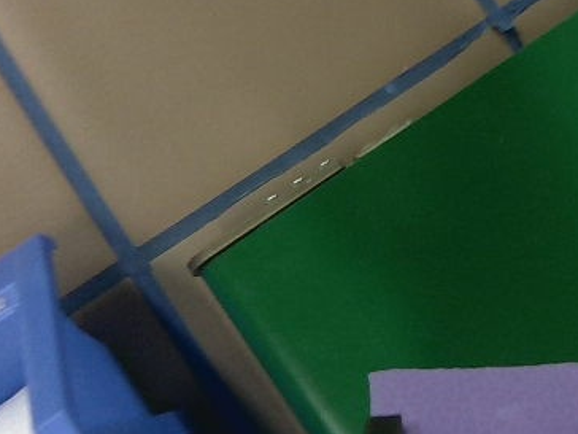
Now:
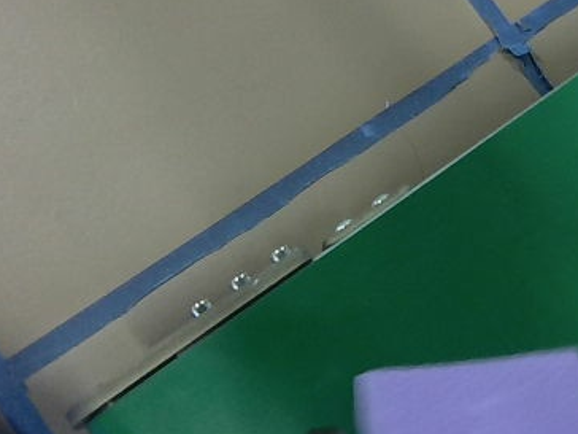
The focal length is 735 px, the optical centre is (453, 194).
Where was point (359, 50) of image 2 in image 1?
[384, 28]
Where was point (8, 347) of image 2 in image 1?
[138, 239]
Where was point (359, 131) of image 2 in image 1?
[383, 89]
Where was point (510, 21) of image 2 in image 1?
[499, 5]
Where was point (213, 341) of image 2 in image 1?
[283, 220]
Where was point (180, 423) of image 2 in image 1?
[263, 272]
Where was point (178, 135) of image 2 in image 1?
[253, 92]
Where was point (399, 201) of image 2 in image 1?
[407, 131]
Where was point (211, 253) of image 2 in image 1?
[277, 176]
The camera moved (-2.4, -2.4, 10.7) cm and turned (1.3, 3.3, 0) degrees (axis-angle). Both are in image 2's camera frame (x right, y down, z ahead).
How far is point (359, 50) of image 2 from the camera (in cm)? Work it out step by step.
Match in image 1: (384, 28)
Lens distortion: small
With the camera's turn undone = (384, 28) rotated by (-1.3, -3.3, 0) degrees = (341, 44)
Shift in x = 341 − 359 = -18 px
Pixels from centre = 341 − 453 = -112 px
Depth = (focal length × move right − pixels from centre × move ahead) / shift = (735 × (-2.4) − (-112) × 10.7) / (-18) = (-1764 − (-1198.4)) / (-18) = -565.6 / (-18) = 31.4 cm
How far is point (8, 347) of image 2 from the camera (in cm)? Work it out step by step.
Match in image 1: (138, 239)
Lens distortion: small
With the camera's turn undone = (138, 239) rotated by (-1.3, -3.3, 0) degrees = (86, 257)
Shift in y = 257 − 347 = -90 px
Pixels from centre = 257 − 194 = 63 px
Depth = (focal length × move down − pixels from centre × move ahead) / shift = (735 × (-2.4) − 63 × 10.7) / (-90) = (-1764 − 674.1) / (-90) = -2438.1 / (-90) = 27.1 cm
